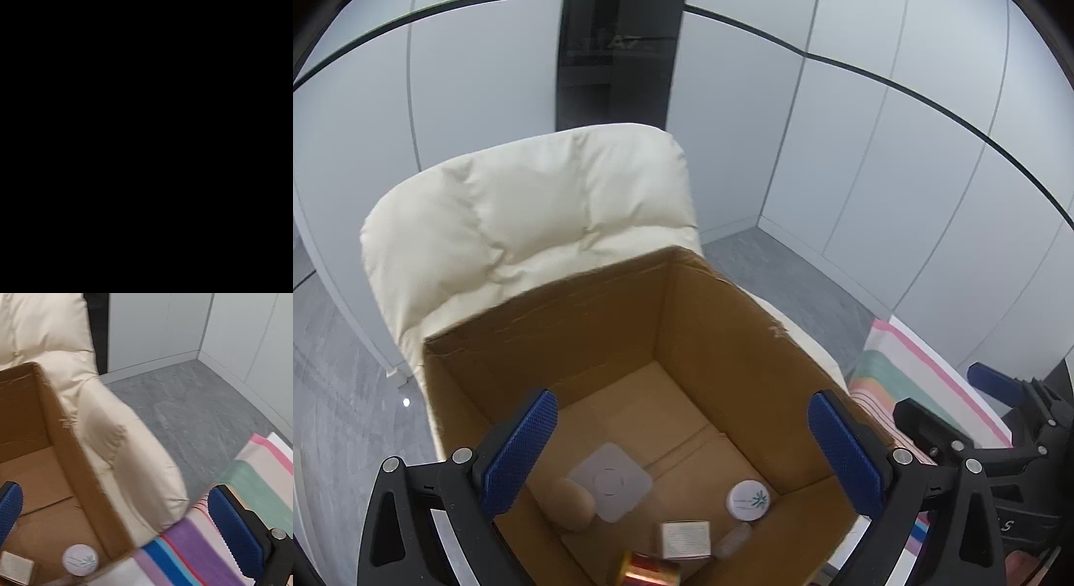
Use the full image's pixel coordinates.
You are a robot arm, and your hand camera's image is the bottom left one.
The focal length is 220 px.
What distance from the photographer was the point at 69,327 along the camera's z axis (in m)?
0.407

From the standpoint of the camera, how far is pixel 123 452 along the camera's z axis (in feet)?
1.262

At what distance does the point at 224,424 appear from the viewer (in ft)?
3.857

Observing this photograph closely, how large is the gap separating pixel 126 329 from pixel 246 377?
804 mm

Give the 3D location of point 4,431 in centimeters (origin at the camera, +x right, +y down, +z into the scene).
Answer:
(-26.3, -1.0, 35.5)

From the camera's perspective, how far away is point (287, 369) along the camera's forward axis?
3.315ft

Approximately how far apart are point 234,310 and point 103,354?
846mm

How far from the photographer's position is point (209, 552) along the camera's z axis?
327 mm

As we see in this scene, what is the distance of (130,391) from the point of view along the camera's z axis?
4.040ft

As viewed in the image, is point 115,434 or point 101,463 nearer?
point 115,434

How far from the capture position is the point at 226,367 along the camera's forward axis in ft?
4.543

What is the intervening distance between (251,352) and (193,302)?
1.516 feet

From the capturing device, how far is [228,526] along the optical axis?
0.297ft

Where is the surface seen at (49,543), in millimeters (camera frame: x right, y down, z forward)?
(-159, 184, 327)

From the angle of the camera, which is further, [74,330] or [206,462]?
[206,462]

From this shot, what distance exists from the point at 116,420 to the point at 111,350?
83.7cm

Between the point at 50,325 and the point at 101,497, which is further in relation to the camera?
the point at 50,325
